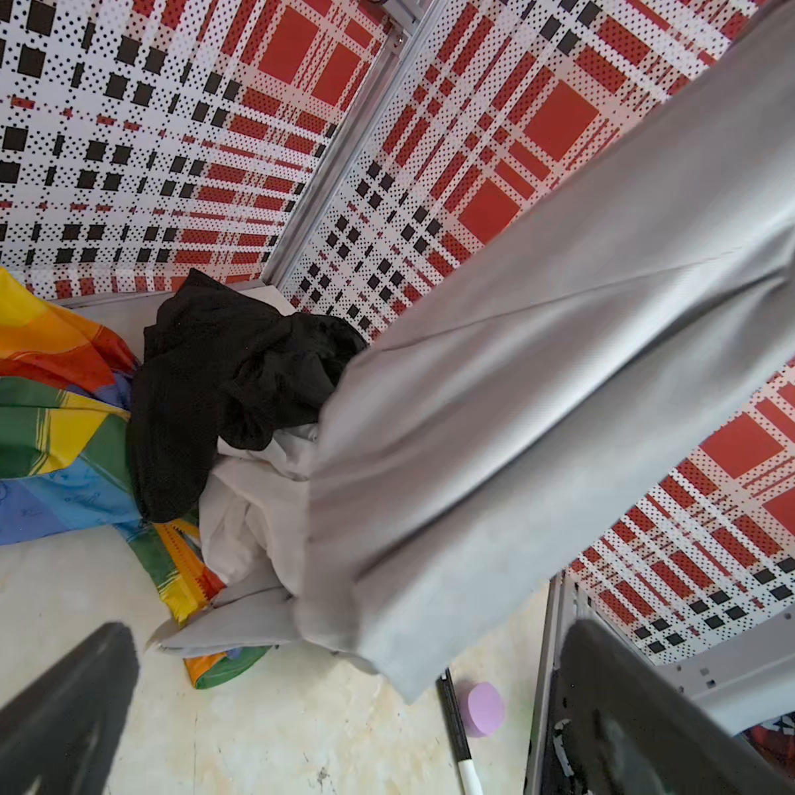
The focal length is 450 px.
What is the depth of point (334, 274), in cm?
84.3
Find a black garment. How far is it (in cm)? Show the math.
Position in the image: (240, 371)
Edges: (140, 510), (274, 308)
Size in the image = √((274 − 140)² + (510 − 308)²) = 242 px
Real size ≈ 21.9 cm
Distance from the camera = focal length × real size / size in the image = 450 × 21.9 / 242 = 40.7 cm
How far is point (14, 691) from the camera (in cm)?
30.2
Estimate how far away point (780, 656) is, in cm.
35.2
